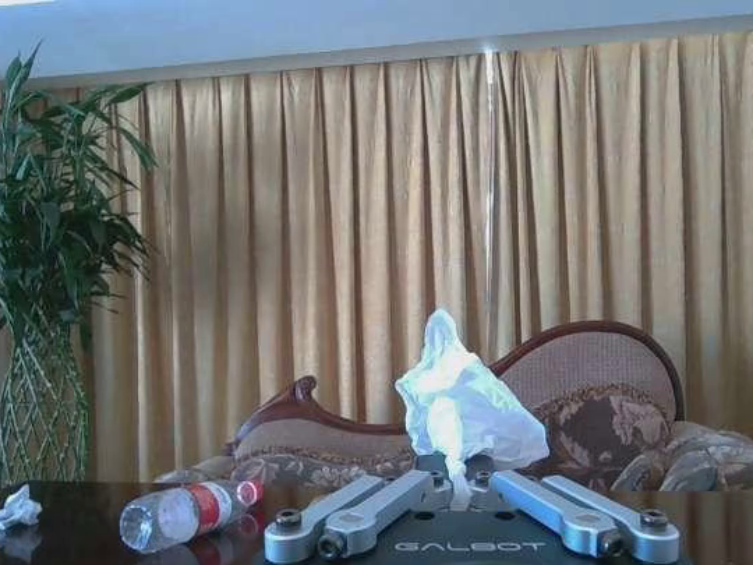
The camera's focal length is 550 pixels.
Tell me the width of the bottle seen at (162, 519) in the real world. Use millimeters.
59 millimeters
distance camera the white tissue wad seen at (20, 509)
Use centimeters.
70.3 centimeters
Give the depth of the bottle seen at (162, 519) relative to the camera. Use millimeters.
592 millimeters
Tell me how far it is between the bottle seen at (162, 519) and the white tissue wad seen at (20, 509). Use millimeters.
266 millimeters
